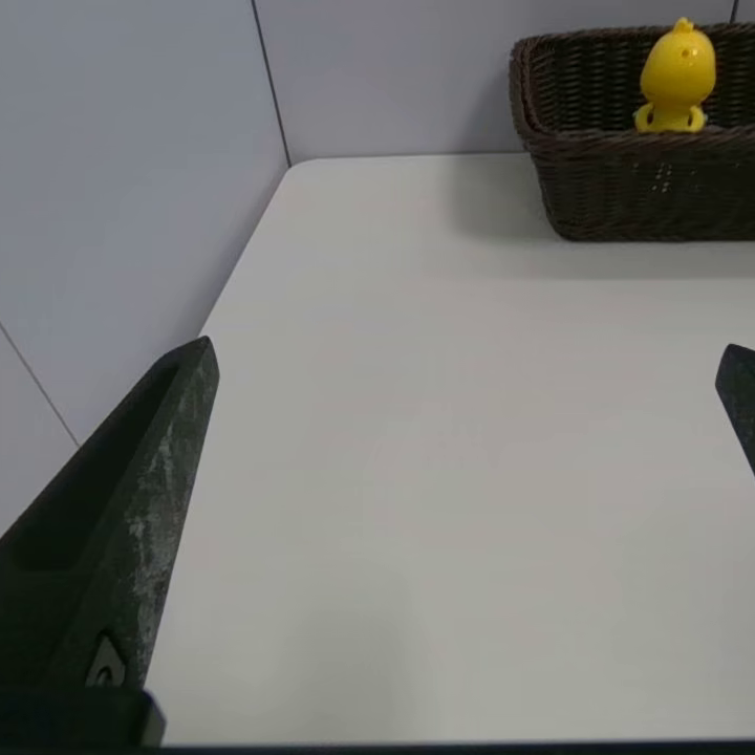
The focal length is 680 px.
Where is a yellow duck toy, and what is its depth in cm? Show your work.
Location: (678, 66)
Edge pixels: (642, 72), (714, 82)
Span in pixels = sqrt((714 - 642)^2 + (82 - 72)^2) = 73 px
True span: about 5.2 cm
Distance from the camera = focal length * true span / span in pixels = 680 * 5.2 / 73 = 48.4 cm
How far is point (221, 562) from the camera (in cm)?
34.2
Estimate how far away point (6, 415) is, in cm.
32.2
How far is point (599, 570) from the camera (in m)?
0.320
